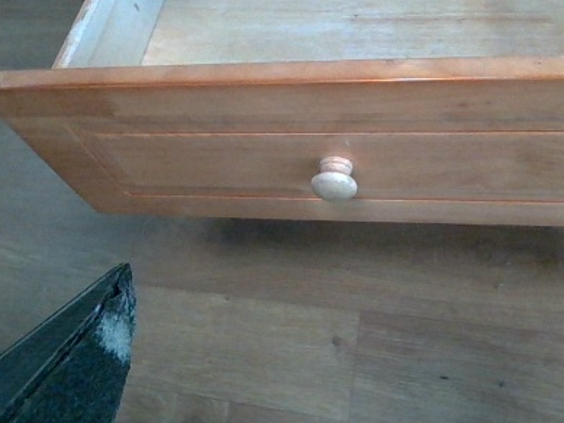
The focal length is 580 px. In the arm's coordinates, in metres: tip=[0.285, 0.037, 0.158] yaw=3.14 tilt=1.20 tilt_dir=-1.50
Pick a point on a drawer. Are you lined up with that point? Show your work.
Drawer: at (371, 144)
Where the gripper would land if lowered vertically: below the picture
Gap right in the picture: about -0.003 m
Gap up in the picture: about 0.140 m
Picture right, in the arm's axes = (cos(yaw), sin(yaw)) = (cos(3.14), sin(3.14)) = (-1.000, 0.002)
Picture up, in the arm's axes = (-sin(yaw), cos(yaw)) = (-0.002, -1.000)
Move = gap right * picture right + gap up * picture up = -0.003 * (-1.000, 0.002) + 0.140 * (-0.002, -1.000) = (0.003, -0.140) m
Goal = tip + move = (0.285, 0.037) + (0.003, -0.140) = (0.288, -0.103) m
Distance to move = sqrt(0.003^2 + (-0.140)^2) = 0.140 m
Lined up (within 0.02 m)? 0.140 >= 0.02, so no
